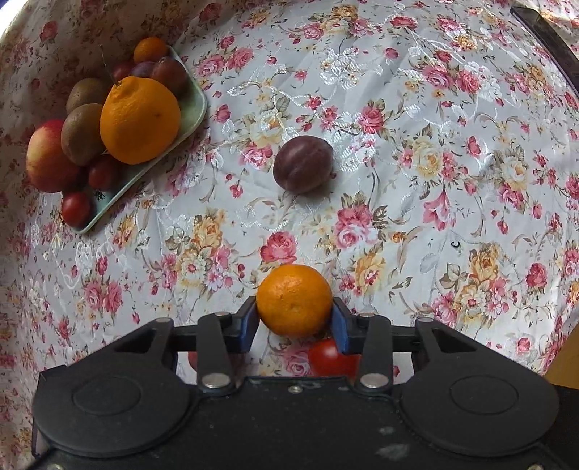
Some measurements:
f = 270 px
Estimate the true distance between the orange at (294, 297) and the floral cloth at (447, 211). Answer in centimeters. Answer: 12.4 cm.
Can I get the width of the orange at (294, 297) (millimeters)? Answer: 37 mm.
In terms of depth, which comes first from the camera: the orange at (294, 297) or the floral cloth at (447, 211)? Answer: The orange.
